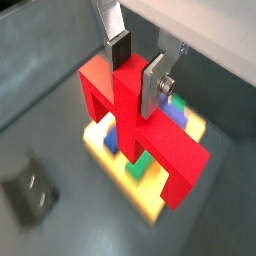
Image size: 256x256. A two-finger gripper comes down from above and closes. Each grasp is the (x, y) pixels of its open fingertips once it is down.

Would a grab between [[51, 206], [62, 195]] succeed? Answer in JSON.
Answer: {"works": false, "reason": "off_balance"}

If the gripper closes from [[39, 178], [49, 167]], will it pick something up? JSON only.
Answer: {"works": true}

